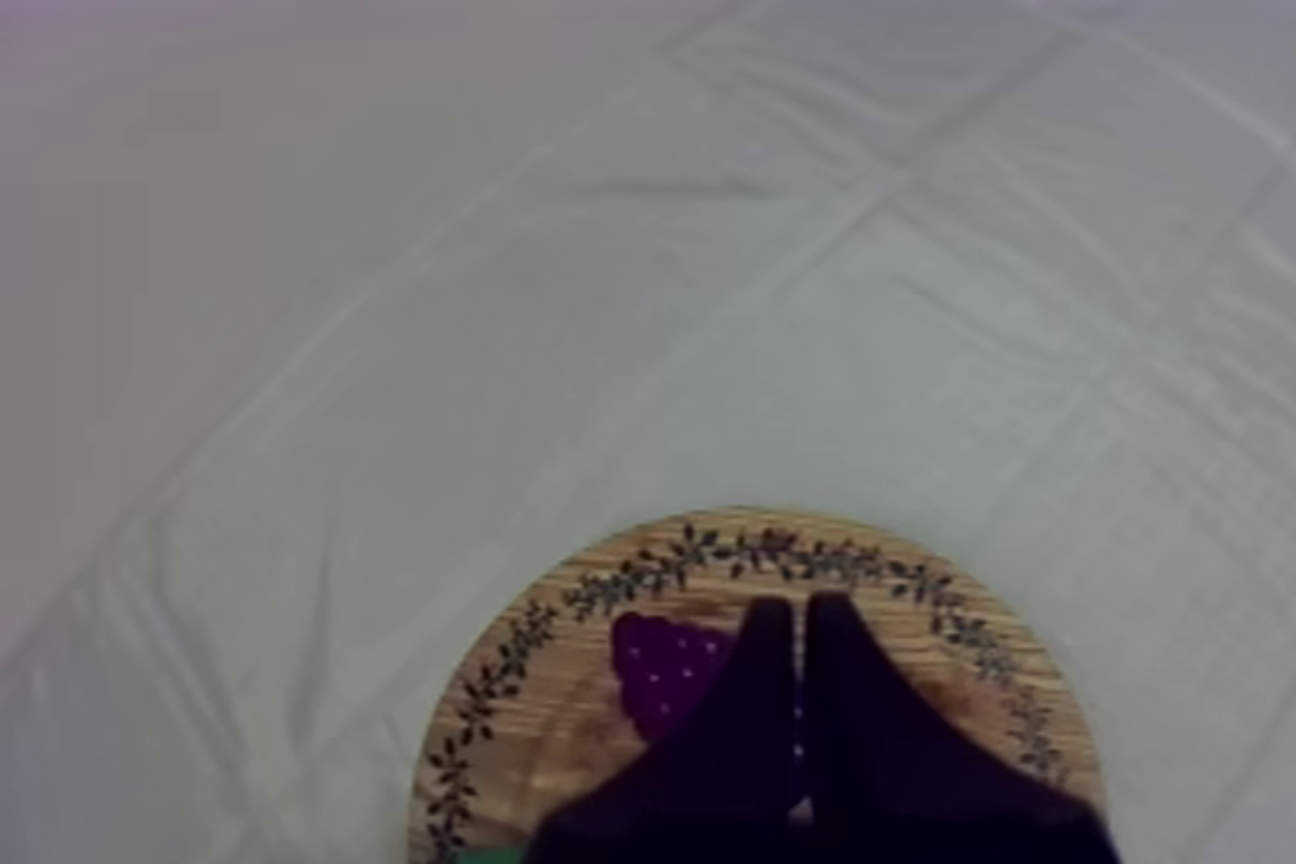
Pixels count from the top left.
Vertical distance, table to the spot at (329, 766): 0.0 in.
